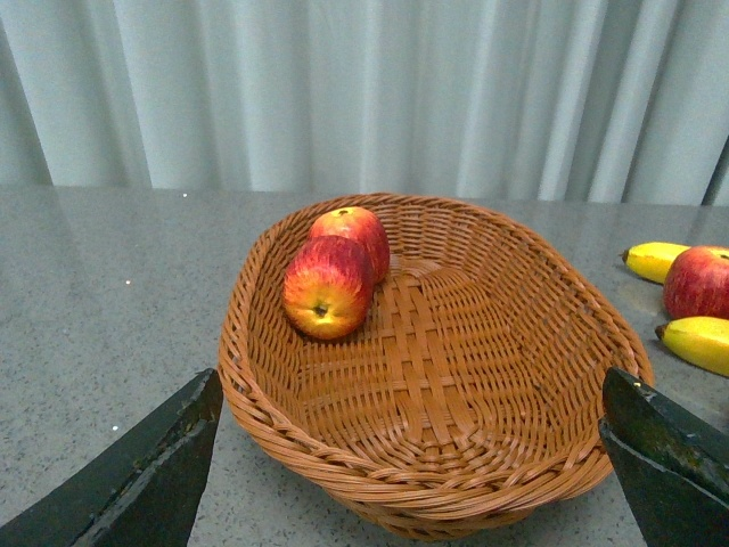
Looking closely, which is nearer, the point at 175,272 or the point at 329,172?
the point at 175,272

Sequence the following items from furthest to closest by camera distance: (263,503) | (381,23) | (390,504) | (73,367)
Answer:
(381,23) → (73,367) → (263,503) → (390,504)

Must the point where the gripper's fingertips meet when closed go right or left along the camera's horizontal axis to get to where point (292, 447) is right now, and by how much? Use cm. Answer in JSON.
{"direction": "left", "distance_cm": 3.8}

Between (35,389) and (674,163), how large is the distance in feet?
2.556

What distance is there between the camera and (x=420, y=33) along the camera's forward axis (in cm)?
58.1

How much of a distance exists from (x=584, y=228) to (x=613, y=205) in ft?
0.414

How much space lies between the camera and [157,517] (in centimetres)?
7.4

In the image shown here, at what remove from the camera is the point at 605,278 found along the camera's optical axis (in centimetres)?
45.7

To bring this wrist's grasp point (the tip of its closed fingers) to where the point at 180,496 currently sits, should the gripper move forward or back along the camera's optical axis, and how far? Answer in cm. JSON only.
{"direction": "back", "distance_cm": 2.0}

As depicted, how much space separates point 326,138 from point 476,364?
446 millimetres

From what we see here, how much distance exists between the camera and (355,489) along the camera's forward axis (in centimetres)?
17.0

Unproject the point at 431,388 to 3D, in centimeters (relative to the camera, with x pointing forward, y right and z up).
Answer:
(29.5, 4.3, -7.0)

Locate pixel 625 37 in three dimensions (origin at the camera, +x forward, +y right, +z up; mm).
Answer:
(574, 333, 310)

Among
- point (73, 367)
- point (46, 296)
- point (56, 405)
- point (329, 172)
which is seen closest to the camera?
point (56, 405)

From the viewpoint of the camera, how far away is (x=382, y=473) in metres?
0.175

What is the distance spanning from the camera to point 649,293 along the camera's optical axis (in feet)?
1.421

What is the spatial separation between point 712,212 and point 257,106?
2.151 ft

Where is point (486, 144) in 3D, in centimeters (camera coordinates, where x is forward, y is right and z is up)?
(63.6, 17.2, 19.1)

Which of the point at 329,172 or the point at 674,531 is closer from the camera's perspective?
the point at 674,531

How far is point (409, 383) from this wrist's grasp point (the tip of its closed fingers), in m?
0.204

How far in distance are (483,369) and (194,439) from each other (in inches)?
10.23

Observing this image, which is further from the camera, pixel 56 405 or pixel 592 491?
pixel 56 405

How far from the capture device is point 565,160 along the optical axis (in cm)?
63.3

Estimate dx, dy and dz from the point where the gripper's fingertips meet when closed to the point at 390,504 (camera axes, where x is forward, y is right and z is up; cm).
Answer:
(6.5, 0.1, -6.1)

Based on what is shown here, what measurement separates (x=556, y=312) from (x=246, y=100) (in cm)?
49.0

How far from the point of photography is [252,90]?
0.600 m

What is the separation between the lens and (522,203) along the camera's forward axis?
666 millimetres
